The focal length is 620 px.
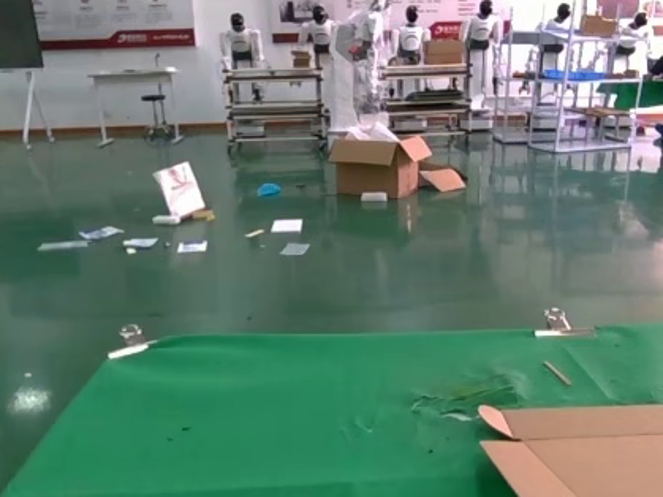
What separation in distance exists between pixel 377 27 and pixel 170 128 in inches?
106.29

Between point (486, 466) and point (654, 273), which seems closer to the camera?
point (486, 466)

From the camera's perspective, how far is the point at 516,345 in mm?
729

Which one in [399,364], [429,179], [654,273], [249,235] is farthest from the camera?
[429,179]

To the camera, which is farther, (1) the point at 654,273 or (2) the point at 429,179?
(2) the point at 429,179

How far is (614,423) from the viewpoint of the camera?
0.553 metres

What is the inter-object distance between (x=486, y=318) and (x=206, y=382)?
200.9 cm

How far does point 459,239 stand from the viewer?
3.425 m

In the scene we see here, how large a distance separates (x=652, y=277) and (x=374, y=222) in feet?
5.198

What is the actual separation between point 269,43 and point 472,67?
6.029 ft

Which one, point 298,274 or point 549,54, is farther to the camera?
point 549,54

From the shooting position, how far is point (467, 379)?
66.0cm

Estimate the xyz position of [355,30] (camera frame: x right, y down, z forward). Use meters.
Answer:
(0.169, -1.517, 4.378)

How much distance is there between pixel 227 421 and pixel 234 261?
266.0 cm

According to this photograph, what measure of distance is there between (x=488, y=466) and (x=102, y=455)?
1.126ft

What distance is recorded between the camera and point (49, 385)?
207.0 centimetres

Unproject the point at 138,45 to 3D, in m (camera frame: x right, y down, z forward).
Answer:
(-1.784, -1.881, 5.865)

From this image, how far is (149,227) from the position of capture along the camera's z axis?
3801 mm

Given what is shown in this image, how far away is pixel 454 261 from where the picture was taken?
122.61 inches

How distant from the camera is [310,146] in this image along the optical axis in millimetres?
5614

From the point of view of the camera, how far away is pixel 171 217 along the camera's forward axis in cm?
385.6

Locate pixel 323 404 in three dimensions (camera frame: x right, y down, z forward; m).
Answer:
(-0.008, 0.157, 0.623)

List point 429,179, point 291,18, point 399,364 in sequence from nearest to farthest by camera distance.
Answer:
point 399,364 < point 429,179 < point 291,18
